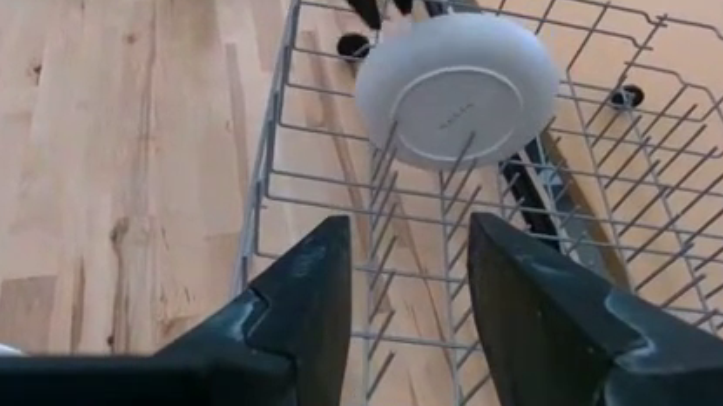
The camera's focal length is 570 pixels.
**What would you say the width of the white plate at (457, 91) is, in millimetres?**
189 millimetres

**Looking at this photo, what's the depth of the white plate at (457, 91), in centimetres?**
51.2 centimetres

